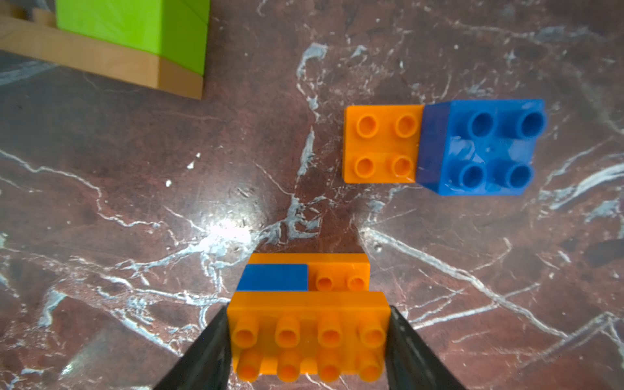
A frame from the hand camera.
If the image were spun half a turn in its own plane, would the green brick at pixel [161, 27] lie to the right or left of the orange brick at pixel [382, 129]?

right

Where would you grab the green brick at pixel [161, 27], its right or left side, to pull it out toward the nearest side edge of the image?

left

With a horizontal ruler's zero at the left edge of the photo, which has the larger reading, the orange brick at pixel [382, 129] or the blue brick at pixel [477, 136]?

the blue brick

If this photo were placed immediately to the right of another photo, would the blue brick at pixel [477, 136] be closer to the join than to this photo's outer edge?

no

